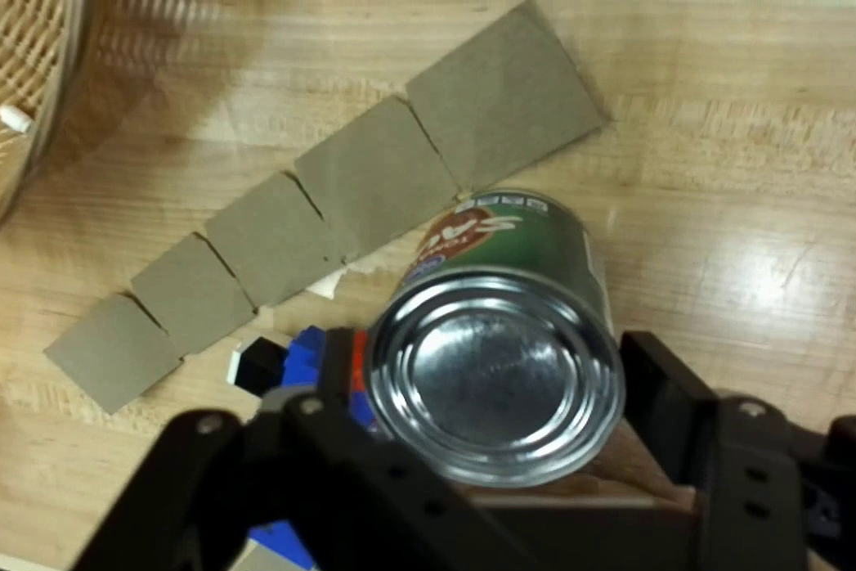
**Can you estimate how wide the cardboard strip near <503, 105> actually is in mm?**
49

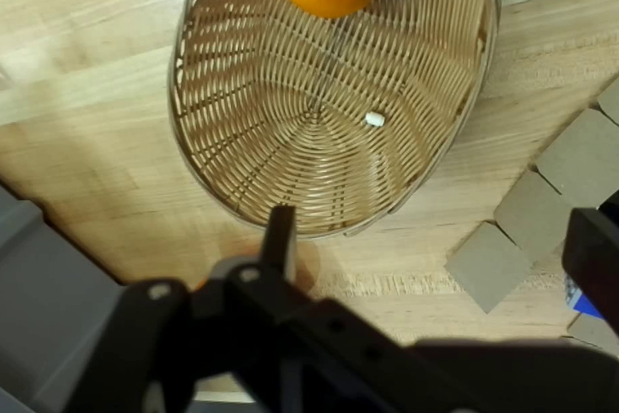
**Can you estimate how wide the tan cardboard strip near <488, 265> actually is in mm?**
49

